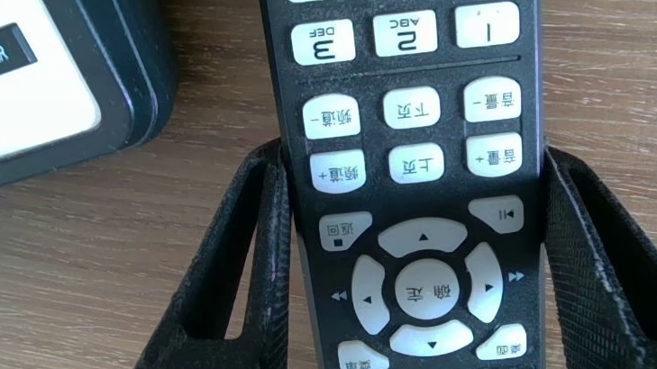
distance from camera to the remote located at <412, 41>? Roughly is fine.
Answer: 11 centimetres
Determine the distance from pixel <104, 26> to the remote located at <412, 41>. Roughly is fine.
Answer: 6 centimetres
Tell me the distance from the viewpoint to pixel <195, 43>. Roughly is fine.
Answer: 14 centimetres
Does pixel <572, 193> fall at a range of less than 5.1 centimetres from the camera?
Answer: no
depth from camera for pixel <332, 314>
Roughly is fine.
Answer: 13 centimetres
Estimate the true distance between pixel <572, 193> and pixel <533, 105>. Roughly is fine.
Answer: 2 centimetres
